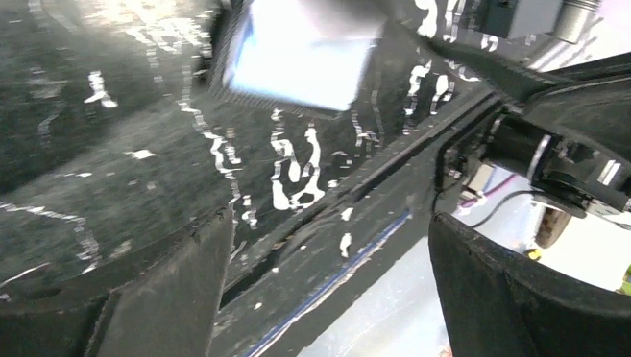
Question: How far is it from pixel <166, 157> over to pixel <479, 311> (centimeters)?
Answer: 15.6

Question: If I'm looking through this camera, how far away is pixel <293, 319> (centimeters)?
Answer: 34.2

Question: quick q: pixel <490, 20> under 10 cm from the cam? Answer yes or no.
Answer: no

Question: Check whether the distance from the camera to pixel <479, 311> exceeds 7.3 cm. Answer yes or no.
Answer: yes

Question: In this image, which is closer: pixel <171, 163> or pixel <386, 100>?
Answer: pixel <171, 163>

